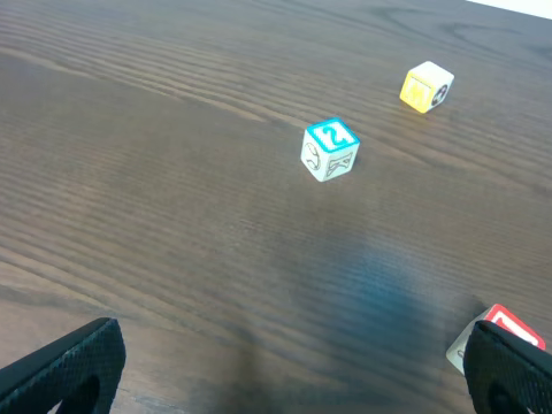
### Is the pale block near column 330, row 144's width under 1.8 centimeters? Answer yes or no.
no

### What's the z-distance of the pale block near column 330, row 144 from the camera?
approximately 258 millimeters

